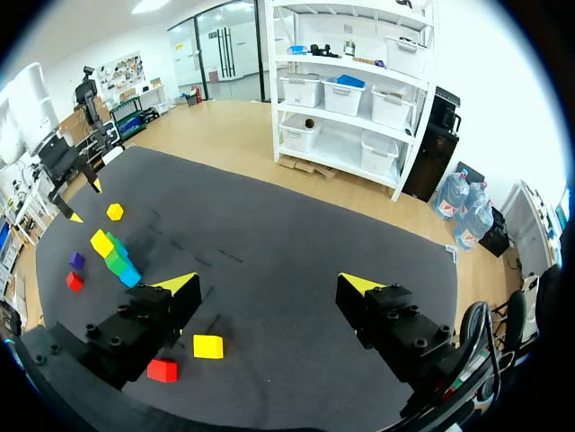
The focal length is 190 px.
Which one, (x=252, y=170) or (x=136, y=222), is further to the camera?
(x=252, y=170)

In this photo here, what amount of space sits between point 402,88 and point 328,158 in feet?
3.113

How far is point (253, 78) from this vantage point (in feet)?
9.832

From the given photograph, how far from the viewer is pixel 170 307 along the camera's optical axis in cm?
6.6

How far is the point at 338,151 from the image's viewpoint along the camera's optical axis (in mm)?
1552

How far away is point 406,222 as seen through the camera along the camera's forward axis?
47.43 inches

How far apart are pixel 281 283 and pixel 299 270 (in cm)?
3.3

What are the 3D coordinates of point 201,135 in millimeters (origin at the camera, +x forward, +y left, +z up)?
(2331, 996, 1006)

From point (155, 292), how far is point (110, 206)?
1.474 ft

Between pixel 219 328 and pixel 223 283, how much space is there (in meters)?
0.070

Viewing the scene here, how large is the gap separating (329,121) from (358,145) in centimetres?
39.4

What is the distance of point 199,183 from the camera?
1.379ft

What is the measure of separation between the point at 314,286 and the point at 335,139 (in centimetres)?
173.3

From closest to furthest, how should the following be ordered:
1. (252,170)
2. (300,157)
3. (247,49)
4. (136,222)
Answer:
1. (136,222)
2. (300,157)
3. (252,170)
4. (247,49)

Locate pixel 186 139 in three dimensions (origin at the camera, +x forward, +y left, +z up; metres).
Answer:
(2.306, 1.219, 0.969)

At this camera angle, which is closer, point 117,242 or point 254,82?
point 117,242

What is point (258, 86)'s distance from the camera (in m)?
3.095

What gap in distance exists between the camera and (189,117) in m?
2.939

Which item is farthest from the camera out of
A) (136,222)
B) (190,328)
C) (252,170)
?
(252,170)

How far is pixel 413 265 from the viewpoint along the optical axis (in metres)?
0.256

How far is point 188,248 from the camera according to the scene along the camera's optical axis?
301mm

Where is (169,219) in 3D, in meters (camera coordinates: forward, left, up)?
(0.349, 0.216, -0.021)

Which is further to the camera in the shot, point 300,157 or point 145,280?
point 300,157
